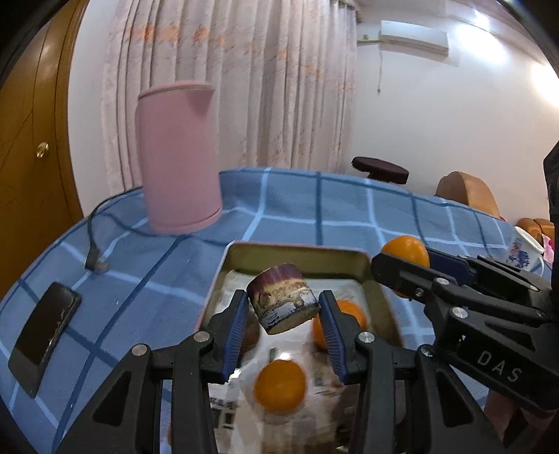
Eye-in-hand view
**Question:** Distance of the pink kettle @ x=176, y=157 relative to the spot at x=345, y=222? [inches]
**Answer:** roughly 11.3 inches

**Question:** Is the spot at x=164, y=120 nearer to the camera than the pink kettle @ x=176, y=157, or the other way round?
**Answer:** That's the spot at x=164, y=120.

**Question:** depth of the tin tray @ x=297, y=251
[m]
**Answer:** Estimated at 0.225 meters.

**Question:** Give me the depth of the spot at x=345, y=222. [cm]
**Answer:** Depth: 35.9 centimeters.

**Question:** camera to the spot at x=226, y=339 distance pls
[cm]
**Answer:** Approximately 7.7 centimeters.

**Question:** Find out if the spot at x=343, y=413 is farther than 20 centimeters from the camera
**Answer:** No

